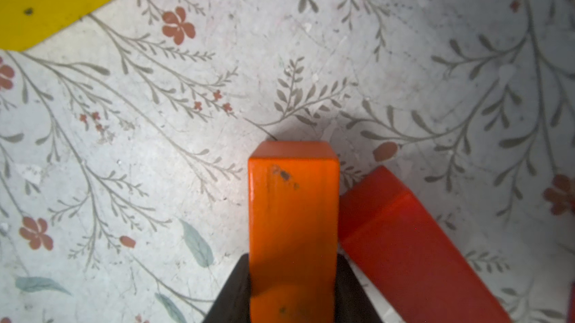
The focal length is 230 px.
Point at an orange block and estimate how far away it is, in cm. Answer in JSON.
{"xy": [292, 169], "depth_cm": 7.5}
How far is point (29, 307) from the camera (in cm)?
12.4
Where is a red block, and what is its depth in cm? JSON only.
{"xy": [392, 237], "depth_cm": 7.8}
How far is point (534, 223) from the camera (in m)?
0.103
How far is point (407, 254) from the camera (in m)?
0.079
